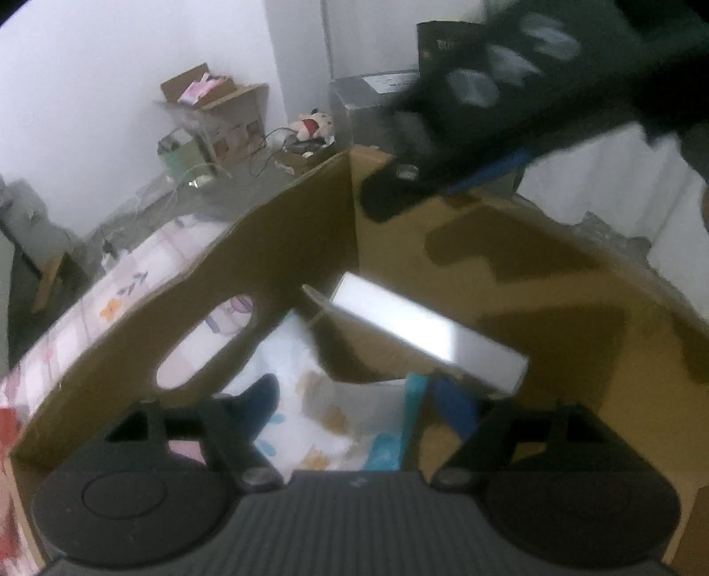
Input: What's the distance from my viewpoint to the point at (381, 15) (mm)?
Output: 851 millimeters
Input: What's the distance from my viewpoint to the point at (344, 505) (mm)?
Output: 51 millimeters
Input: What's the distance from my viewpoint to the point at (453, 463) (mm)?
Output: 65 millimeters
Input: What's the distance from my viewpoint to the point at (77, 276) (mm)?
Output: 1023 millimeters
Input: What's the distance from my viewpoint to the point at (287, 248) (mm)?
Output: 174 millimeters
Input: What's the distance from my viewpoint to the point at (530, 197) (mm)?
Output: 979 millimeters
